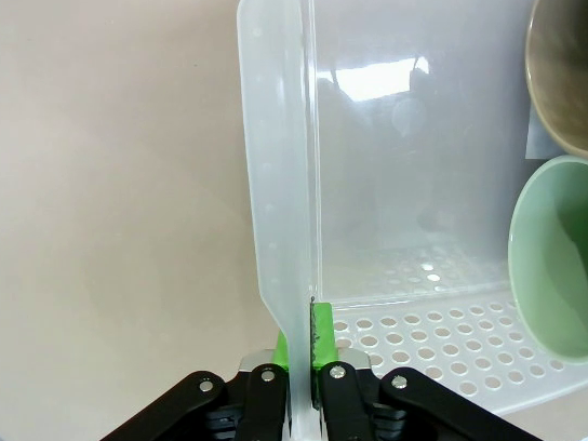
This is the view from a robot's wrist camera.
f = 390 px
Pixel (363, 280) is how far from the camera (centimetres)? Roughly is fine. 21
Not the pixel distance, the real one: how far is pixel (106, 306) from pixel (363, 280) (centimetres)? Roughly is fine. 16
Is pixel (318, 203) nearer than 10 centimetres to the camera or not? no
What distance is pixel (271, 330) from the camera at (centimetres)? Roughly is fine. 23
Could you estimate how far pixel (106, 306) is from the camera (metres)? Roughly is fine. 0.23
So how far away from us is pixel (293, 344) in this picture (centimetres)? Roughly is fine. 11
